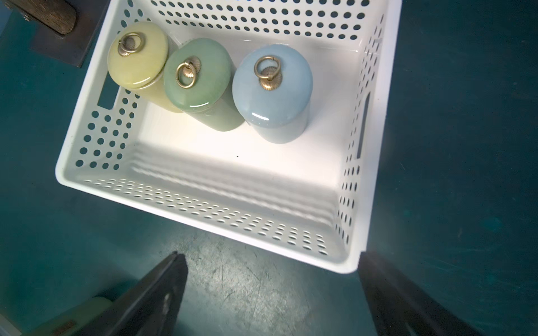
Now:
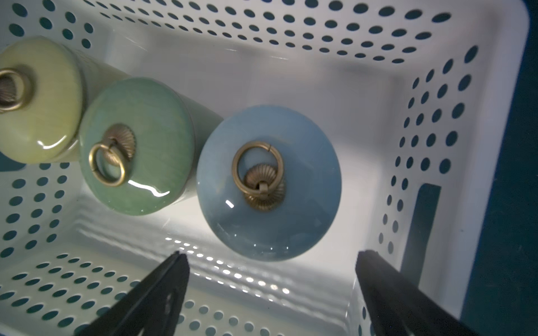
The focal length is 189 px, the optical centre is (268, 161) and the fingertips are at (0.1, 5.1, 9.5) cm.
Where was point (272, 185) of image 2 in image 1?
[274, 73]
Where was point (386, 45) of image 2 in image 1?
[343, 25]
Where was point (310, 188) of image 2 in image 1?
[294, 78]
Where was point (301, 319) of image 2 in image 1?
[298, 221]
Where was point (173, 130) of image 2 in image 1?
[221, 58]
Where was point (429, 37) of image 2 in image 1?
[364, 16]
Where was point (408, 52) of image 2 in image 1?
[357, 29]
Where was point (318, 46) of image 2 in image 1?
[304, 31]
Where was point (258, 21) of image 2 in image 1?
[267, 16]
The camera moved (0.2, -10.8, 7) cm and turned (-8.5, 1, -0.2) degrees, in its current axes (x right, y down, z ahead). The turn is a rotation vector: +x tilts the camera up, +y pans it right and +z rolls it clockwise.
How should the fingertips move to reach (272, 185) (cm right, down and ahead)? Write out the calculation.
Same point in image 1: (274, 73)
Lens distortion: small, but non-square pixels can throw off triangulation
Depth ≈ 8.5 cm
Right of the camera = (x - centre x) × depth / focal length = (272 - 268) × 8.5 / 189 = 0.2 cm
Down from the camera = (y - centre y) × depth / focal length = (185 - 161) × 8.5 / 189 = 1.1 cm
Offset = (right, down, depth) - fingertips = (0.2, 1.1, 8.5) - (0.1, 5.1, 9.5) = (0.1, -4.0, -1.0) cm
If I closed now, would that point be between the fingertips? no
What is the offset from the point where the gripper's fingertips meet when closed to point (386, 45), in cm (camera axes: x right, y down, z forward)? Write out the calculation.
Same point in image 1: (343, 25)
Lens distortion: small, but non-square pixels can throw off triangulation
Depth ≈ 13.6 cm
Right of the camera ≈ 8.5 cm
Down from the camera ≈ -7.8 cm
Offset = (right, down, depth) - fingertips = (8.5, -7.8, 13.6) - (0.1, 5.1, 9.5) = (8.4, -12.9, 4.1) cm
If I closed now, would that point be between the fingertips? no
